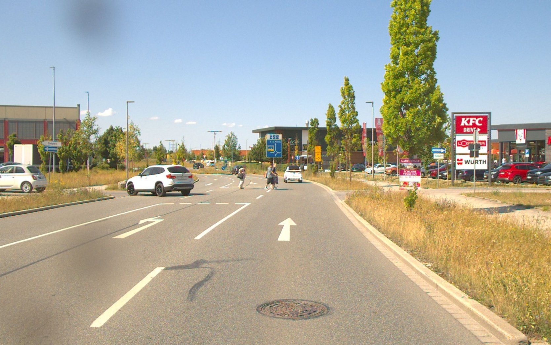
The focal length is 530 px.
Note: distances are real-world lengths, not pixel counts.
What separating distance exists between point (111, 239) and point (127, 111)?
134ft

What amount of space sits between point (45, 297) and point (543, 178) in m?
35.6

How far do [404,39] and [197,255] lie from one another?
9.29 meters

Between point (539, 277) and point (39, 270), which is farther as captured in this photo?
point (39, 270)

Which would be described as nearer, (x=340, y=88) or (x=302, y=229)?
(x=302, y=229)

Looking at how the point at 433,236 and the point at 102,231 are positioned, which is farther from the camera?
the point at 102,231

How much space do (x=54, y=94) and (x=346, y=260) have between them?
52.1 m

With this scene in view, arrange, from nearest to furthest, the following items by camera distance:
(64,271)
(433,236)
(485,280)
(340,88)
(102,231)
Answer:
(485,280)
(64,271)
(433,236)
(102,231)
(340,88)

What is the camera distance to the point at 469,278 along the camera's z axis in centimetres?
650

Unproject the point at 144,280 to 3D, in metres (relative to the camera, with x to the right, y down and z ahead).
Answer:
(-1.71, 1.35, 7.05)

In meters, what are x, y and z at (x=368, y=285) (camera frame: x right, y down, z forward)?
(1.18, 1.36, 6.82)

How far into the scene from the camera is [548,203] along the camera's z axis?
18469 millimetres

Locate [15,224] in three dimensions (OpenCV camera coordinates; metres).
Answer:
(-7.19, 1.37, 14.97)

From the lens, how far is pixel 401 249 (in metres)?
9.16

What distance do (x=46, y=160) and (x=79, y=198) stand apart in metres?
30.2

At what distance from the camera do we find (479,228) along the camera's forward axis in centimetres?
1055

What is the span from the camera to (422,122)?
47.8ft

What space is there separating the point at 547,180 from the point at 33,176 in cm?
3188

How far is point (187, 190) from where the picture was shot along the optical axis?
28206mm

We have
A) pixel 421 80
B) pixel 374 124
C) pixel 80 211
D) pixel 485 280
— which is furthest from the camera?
pixel 374 124

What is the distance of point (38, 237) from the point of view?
11.7m

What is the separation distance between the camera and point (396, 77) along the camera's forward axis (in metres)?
14.9

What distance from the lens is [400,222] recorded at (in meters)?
11.0
